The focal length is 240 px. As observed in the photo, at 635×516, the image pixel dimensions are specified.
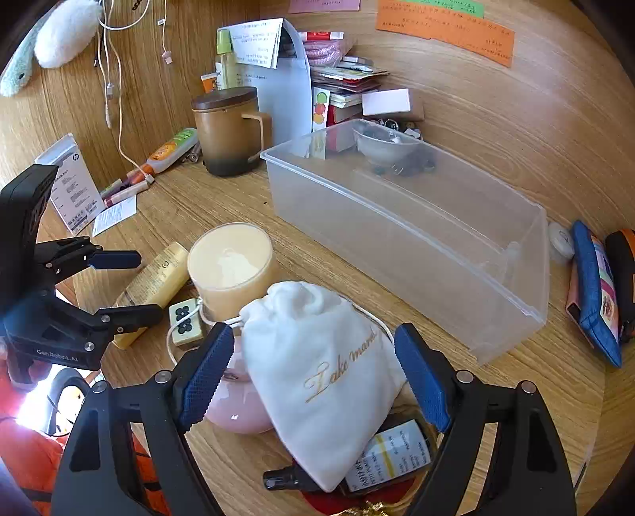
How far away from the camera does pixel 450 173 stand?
0.766 feet

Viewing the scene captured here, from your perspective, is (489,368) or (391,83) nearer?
(489,368)

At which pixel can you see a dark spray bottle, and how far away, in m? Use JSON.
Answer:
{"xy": [381, 461], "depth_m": 0.083}

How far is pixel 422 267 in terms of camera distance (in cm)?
15.4

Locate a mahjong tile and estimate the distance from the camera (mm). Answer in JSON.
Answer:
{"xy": [186, 328], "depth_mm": 157}

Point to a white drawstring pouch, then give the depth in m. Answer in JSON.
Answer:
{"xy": [318, 369], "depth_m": 0.100}

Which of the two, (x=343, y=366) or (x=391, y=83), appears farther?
(x=391, y=83)

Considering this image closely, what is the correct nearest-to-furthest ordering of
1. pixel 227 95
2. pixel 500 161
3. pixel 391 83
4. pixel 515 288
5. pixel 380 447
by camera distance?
pixel 380 447
pixel 515 288
pixel 227 95
pixel 500 161
pixel 391 83

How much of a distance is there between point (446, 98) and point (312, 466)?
16.63 inches

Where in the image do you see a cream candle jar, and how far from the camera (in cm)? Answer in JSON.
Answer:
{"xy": [230, 270], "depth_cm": 13.1}

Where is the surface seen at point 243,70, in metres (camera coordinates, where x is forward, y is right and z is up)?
(0.297, -0.115, 0.315)

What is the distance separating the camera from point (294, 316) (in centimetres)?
11.5

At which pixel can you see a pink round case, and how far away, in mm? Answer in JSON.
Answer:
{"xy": [238, 409], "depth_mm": 108}

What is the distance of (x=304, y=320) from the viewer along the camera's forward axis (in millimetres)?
114

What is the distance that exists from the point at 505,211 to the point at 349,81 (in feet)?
0.80

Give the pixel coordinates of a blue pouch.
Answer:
[595, 294]

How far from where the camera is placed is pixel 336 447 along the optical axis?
0.269 feet

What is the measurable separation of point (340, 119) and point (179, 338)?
33.2 centimetres

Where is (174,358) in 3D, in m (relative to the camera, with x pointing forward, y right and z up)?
(0.154, -0.106, -0.072)

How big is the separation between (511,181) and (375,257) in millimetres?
291

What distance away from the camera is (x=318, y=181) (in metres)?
0.17

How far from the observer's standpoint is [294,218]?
9.24 inches

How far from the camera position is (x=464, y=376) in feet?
0.22
